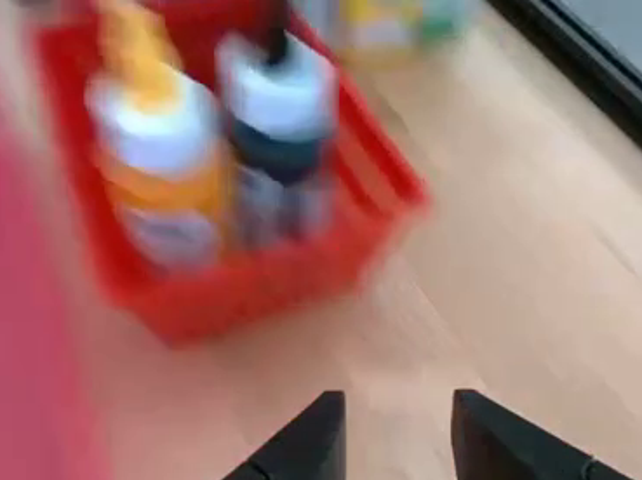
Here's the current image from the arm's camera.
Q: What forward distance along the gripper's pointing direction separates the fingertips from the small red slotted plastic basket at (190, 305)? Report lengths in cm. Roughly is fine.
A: 8 centimetres.
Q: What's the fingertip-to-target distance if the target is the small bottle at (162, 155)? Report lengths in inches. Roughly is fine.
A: The fingertips are 4 inches from the small bottle at (162, 155).
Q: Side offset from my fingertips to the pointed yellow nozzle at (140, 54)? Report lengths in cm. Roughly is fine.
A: Just about 6 centimetres left.
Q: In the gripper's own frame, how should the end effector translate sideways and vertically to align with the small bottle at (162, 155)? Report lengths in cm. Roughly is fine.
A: The alignment correction needed for the small bottle at (162, 155) in the end effector's frame is 6 centimetres left and 4 centimetres up.
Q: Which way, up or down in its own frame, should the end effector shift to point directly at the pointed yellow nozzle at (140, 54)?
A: For pointing at the pointed yellow nozzle at (140, 54), the required vertical shift in gripper coordinates is up.
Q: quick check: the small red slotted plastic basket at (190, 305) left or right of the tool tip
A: From what I can see, left.
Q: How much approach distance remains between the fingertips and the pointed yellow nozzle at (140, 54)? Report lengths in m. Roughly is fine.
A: 0.06 metres along the approach axis.
